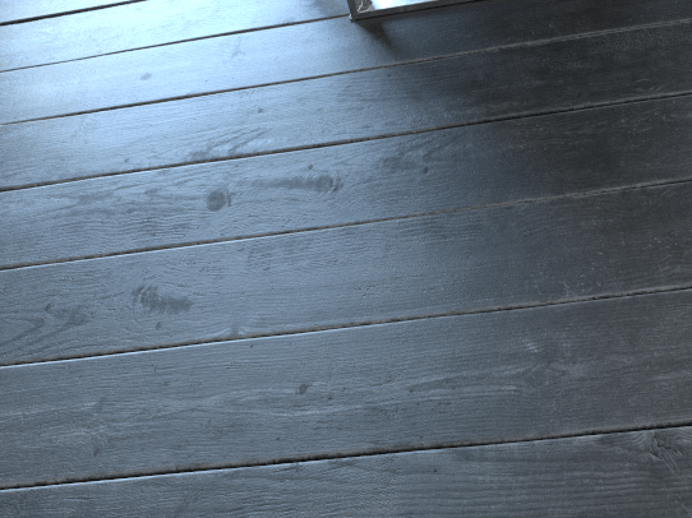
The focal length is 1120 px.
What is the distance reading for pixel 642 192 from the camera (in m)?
1.32

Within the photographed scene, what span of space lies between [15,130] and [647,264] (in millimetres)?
1052

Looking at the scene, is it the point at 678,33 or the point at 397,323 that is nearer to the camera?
the point at 397,323

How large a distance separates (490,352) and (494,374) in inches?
1.2

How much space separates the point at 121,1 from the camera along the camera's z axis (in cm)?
207

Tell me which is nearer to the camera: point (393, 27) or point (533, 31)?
point (533, 31)

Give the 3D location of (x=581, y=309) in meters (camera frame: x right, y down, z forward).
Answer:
(0.25, 0.05, 1.22)

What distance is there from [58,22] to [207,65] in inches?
16.7

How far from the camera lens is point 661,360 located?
1.14 metres

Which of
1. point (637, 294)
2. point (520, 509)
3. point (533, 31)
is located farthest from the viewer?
point (533, 31)

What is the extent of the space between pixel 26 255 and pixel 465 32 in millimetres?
702

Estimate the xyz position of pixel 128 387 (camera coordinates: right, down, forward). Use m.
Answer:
(-0.24, 0.14, 1.33)

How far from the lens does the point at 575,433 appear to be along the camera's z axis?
43.8 inches

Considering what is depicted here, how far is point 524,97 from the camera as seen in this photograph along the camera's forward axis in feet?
4.99

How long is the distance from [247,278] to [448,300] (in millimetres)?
266

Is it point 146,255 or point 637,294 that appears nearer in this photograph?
point 637,294

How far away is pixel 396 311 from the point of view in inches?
51.1

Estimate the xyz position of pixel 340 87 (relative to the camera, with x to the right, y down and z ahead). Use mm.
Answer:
(-10, -253, 1663)

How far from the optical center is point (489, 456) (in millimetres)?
1122

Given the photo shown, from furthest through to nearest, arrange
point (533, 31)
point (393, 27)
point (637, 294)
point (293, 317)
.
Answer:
point (393, 27), point (533, 31), point (293, 317), point (637, 294)

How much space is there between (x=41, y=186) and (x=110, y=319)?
0.35 meters

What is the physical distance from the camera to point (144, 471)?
4.05ft

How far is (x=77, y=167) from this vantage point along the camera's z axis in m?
1.69
